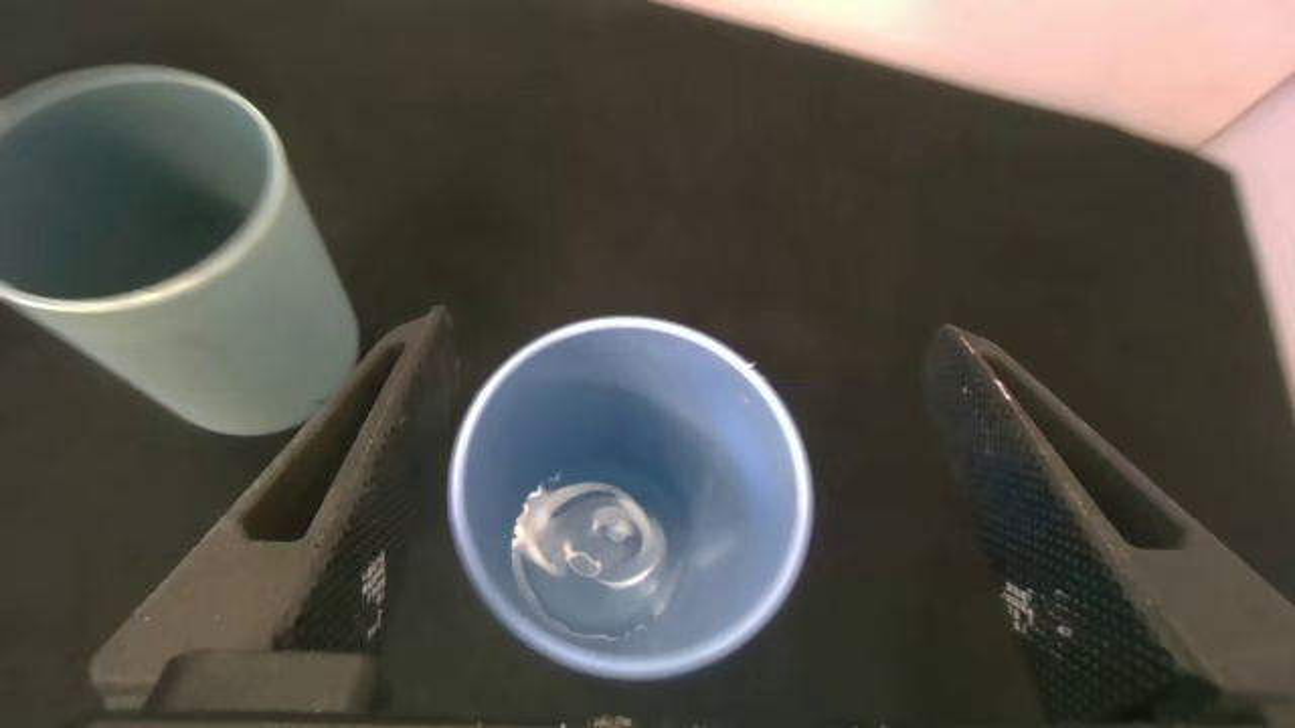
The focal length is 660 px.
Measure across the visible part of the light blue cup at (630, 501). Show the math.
Actual size: about 7.7 cm
Endpoints: (630, 318), (630, 678)
Size in pixels = 678 - 318 = 360 px
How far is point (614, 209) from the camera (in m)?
0.298
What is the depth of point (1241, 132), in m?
0.370
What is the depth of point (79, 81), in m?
0.165
